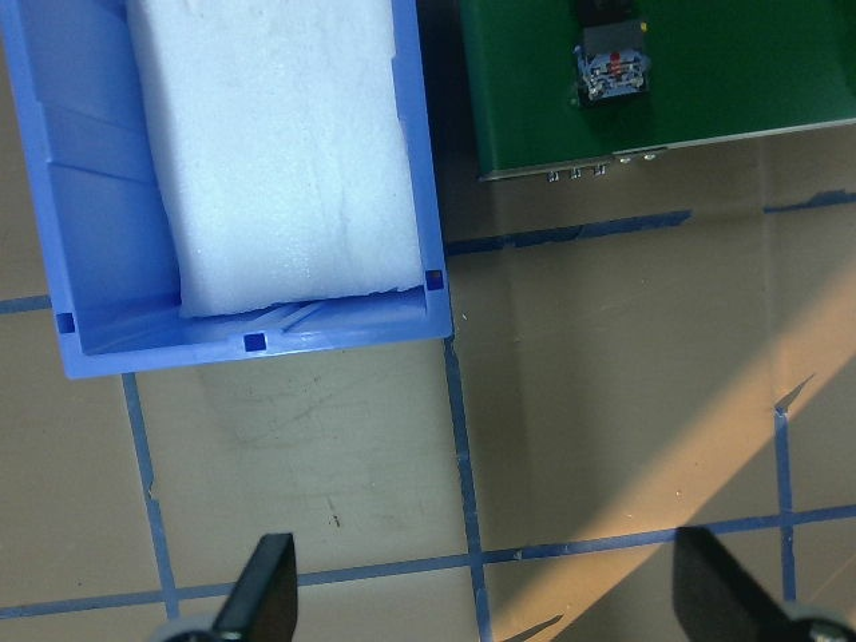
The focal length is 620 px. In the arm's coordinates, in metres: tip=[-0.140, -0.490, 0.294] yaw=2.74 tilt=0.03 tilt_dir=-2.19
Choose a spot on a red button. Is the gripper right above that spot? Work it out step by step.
Red button: at (614, 66)
Where the gripper would land: (449, 369)
Offset right in the image ≈ 0.097 m
Offset up in the image ≈ 0.187 m
Image right, in the arm's axes = (cos(yaw), sin(yaw)) = (cos(2.74), sin(2.74)) = (-0.920, 0.391)
Image up, in the arm's axes = (-sin(yaw), cos(yaw)) = (-0.391, -0.920)
Move = offset right × image right + offset up × image up = 0.097 × (-0.920, 0.391) + 0.187 × (-0.391, -0.920) = (-0.162, -0.134) m
Target = tip + move = (-0.140, -0.490) + (-0.162, -0.134) = (-0.302, -0.624) m
Length of the move = √((-0.162)² + (-0.134)²) = 0.210 m
Lined up (within 0.02 m)? 0.210 ≥ 0.02, so no
